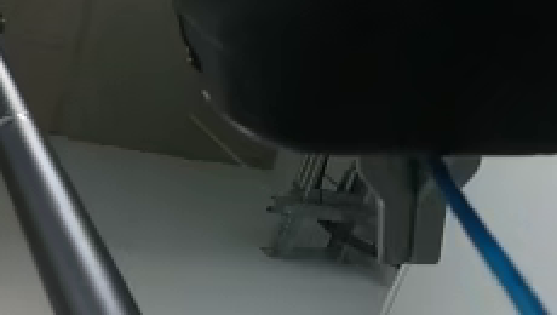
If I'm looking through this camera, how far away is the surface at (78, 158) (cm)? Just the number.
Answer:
230.4
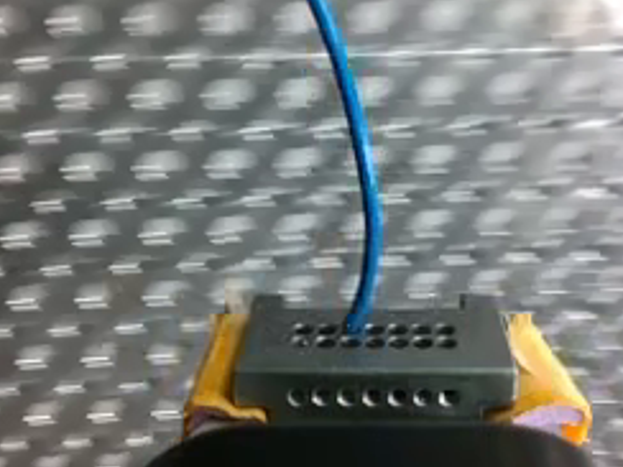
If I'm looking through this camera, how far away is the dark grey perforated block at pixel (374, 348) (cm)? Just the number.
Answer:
11.1
